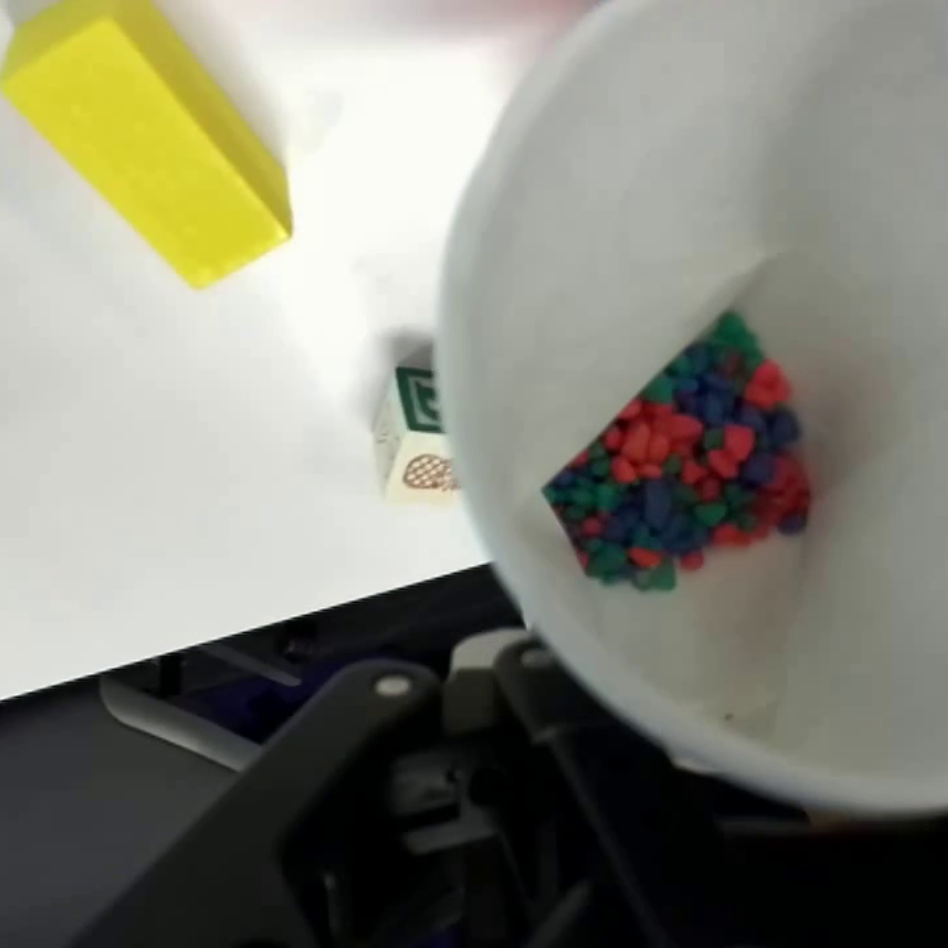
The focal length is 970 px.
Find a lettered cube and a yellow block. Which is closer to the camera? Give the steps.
Lettered cube: at (421, 441), depth ≈ 28.5 cm
Yellow block: at (150, 138), depth ≈ 20.5 cm
Depths: 20.5 < 28.5
Closer: yellow block
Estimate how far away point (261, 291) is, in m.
0.27
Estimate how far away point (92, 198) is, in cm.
24.1
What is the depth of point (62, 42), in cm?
18.7
